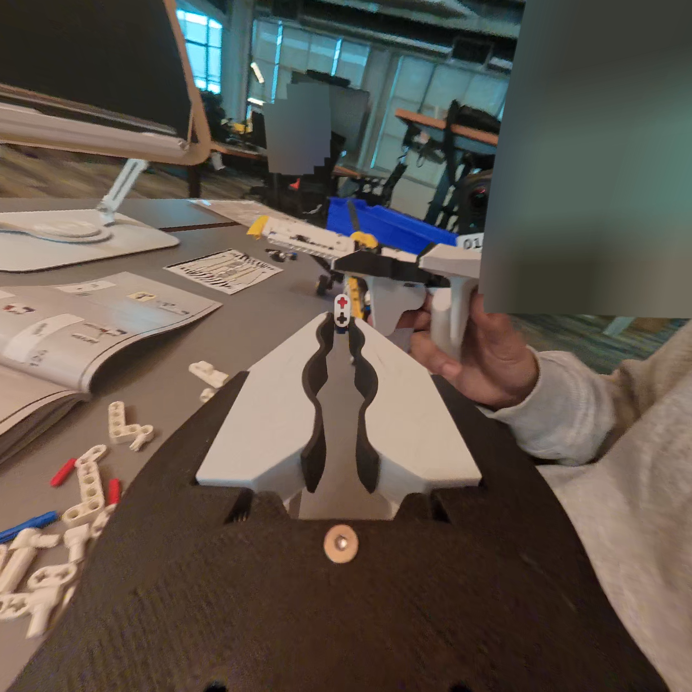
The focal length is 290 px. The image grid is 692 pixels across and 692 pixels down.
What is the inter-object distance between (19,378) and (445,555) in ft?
0.870

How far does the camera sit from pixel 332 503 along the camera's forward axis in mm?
193

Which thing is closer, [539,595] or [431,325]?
[539,595]

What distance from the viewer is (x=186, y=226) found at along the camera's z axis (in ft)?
1.782

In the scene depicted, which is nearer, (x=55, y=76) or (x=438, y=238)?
(x=55, y=76)

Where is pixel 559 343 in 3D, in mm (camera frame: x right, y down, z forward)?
(2001, -25, 2715)

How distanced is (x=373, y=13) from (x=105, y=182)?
203.93 inches

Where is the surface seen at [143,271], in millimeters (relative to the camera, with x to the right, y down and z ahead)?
(-258, -95, 369)

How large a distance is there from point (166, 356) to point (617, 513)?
356 mm

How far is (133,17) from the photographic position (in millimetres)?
324

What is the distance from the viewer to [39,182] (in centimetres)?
244.8

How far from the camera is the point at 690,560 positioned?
14.1 centimetres

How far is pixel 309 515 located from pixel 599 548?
0.581 ft

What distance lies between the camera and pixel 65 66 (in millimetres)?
275

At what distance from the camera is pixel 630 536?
17.1cm

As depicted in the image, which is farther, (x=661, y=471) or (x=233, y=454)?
(x=661, y=471)

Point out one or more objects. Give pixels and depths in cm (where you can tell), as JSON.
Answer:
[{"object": "light grey sleeve", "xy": [569, 408], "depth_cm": 24.6}, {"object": "blue bin", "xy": [393, 224]}, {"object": "blue axle", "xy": [30, 523], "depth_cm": 14.0}, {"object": "partly built lego model", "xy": [310, 239], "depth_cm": 36.3}, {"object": "sticker sheet", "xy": [224, 269], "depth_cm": 43.6}, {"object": "grey table", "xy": [262, 299], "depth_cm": 39.4}]

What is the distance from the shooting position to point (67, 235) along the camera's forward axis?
0.369 m
